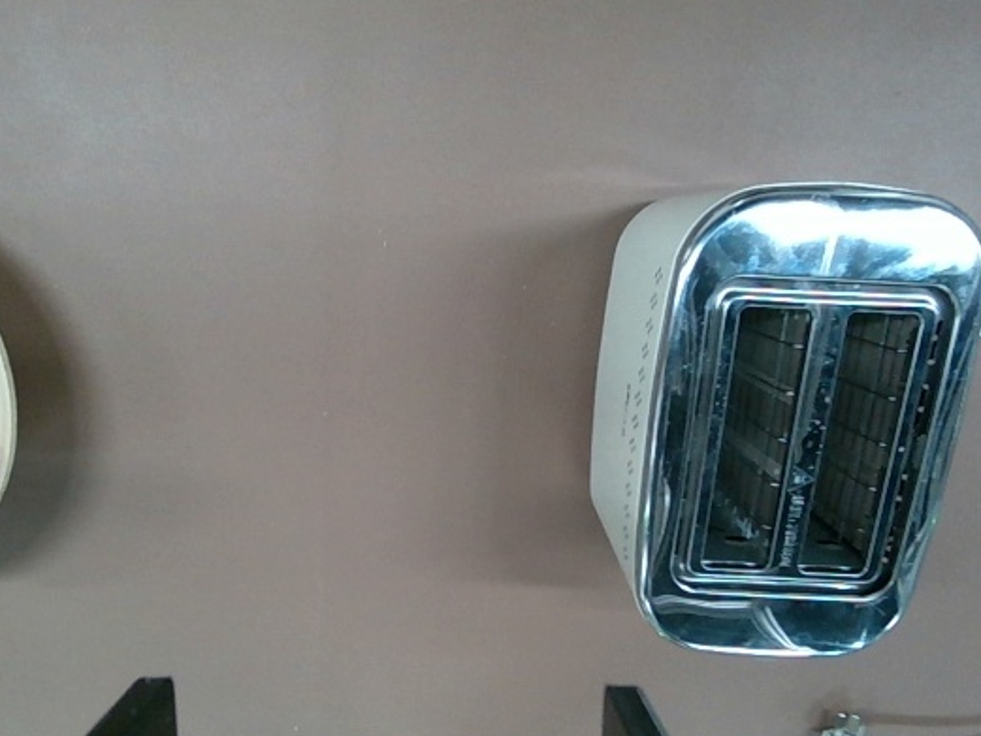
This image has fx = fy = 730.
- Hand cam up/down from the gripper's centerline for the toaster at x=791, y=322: Up
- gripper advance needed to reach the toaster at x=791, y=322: 20.8 cm
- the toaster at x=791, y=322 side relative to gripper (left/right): Right
